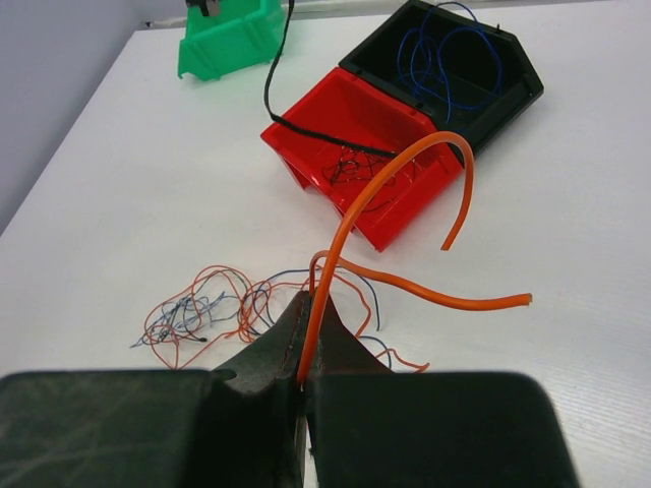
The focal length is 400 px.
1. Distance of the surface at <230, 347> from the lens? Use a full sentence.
The distance between the lens and the surface at <230, 347> is 0.436 m.
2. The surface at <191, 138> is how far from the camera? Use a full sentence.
The distance between the lens and the surface at <191, 138> is 0.605 m.
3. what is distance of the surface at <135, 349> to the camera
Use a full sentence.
The surface at <135, 349> sits 0.477 m from the camera.
